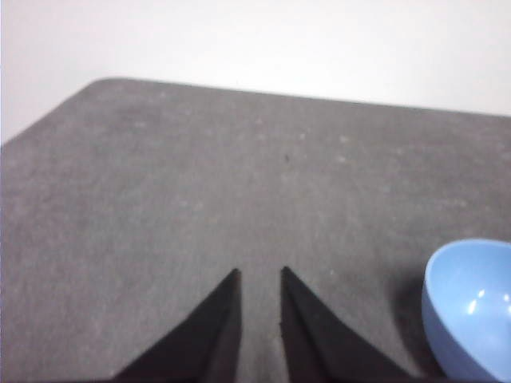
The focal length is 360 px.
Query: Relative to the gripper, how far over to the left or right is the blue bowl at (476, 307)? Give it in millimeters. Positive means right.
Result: 159
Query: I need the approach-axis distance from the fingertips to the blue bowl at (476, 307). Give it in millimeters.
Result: 119
